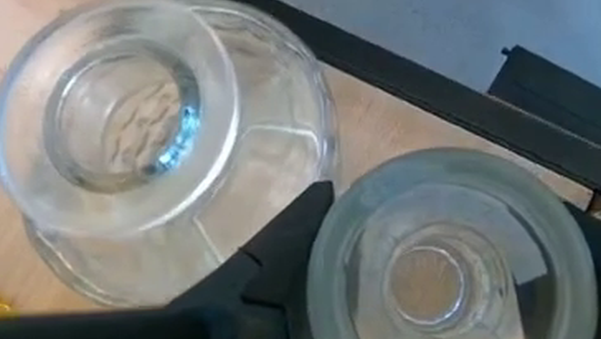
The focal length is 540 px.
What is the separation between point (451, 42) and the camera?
1.200m

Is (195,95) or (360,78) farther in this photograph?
(360,78)

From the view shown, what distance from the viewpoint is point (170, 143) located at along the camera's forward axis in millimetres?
97

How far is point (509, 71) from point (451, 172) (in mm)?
652

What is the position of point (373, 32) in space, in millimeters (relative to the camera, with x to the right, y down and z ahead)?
(177, -328, 1249)

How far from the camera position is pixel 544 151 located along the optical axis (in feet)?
0.475

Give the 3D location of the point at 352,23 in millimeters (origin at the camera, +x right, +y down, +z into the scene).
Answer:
(127, -351, 1264)

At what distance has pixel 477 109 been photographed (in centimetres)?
15.2

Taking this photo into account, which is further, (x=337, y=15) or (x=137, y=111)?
(x=337, y=15)

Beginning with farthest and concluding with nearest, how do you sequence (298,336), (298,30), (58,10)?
(58,10) → (298,30) → (298,336)

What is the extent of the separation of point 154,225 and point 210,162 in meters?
0.014

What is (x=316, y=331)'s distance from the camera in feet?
0.245

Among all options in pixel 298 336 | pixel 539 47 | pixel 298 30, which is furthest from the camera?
pixel 539 47

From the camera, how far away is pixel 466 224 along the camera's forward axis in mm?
76

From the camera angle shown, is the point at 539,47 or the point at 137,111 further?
the point at 539,47

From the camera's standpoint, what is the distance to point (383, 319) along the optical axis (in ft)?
0.250

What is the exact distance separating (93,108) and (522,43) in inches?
48.10

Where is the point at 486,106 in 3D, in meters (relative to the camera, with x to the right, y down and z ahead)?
(0.055, -0.018, 0.151)

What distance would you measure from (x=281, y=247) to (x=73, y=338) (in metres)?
0.040

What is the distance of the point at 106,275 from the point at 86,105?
1.43 inches

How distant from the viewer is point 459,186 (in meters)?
0.076

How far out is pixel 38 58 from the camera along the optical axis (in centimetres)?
10.5
